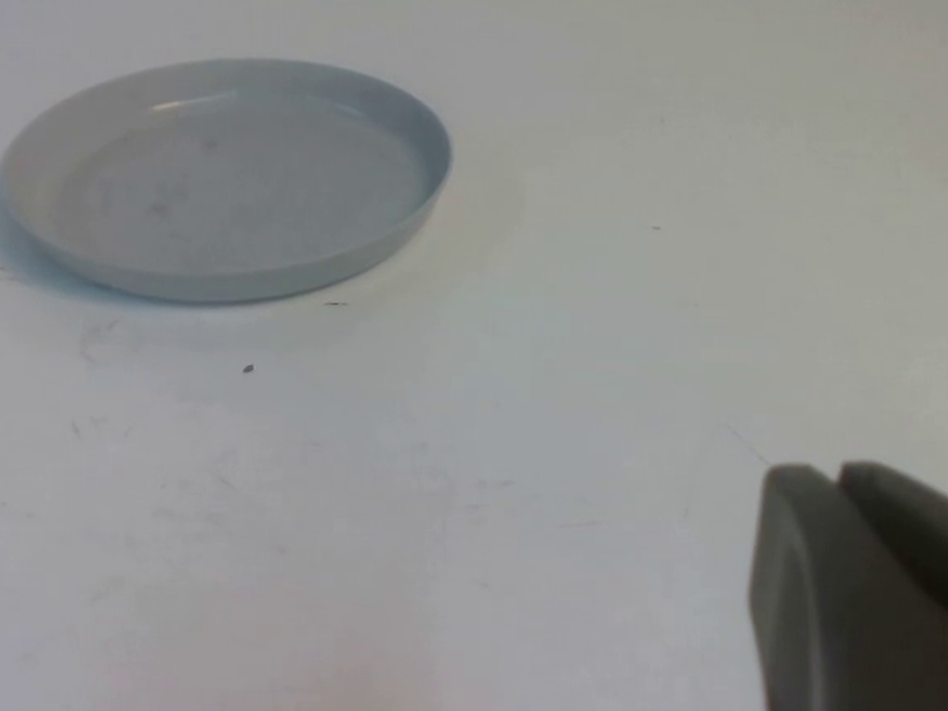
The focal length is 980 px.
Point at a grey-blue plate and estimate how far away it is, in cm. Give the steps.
Pixel: (418, 164)
Endpoints: (0, 182), (442, 182)
Size in pixels = 442 - 0 = 442 px
Actual size: about 16.2 cm
Depth = focal length * actual size / size in pixels = 980 * 16.2 / 442 = 35.9 cm
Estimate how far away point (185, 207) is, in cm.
37.6
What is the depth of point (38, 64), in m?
0.47
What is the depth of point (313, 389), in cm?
30.8
